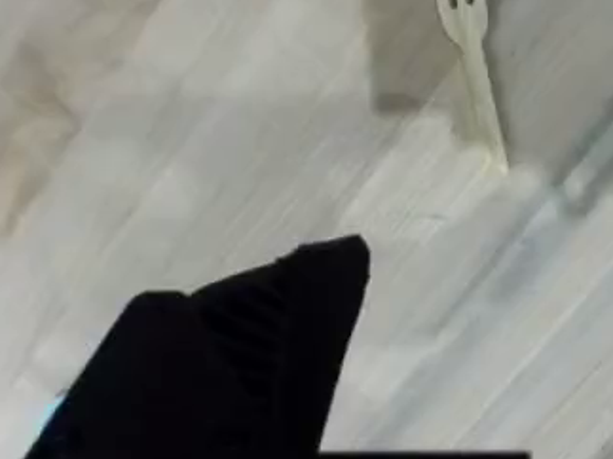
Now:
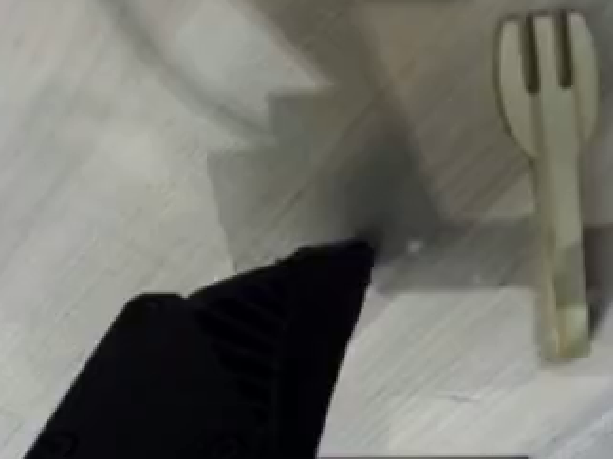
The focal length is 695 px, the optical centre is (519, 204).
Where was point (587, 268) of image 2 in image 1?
[500, 117]
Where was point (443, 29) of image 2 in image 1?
out of view
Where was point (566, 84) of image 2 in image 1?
[470, 2]
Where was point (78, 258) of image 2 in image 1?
[218, 128]
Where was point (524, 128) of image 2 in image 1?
[452, 29]
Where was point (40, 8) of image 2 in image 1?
out of view
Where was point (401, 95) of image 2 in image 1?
[388, 17]
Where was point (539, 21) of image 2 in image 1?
out of view
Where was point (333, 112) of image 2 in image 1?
[353, 29]
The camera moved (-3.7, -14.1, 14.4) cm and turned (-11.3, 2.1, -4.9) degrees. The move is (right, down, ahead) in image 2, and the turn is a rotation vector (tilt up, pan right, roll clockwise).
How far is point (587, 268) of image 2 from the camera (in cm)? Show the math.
In image 1: (500, 117)
Lens distortion: small
With the camera's turn undone = (500, 117) rotated by (11.3, -2.1, 4.9) degrees = (487, -30)
Shift in y = -30 − 268 = -298 px
Pixels from centre = -30 − 204 = -234 px
Depth = (focal length × move down − pixels from centre × move ahead) / shift = (695 × (-14.1) − (-234) × 14.4) / (-298) = (-9799.5 − (-3369.6)) / (-298) = -6429.9 / (-298) = 21.6 cm
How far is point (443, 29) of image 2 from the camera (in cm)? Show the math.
In image 1: out of view, so can't triangulate
Estimated depth ≈ 17.4 cm
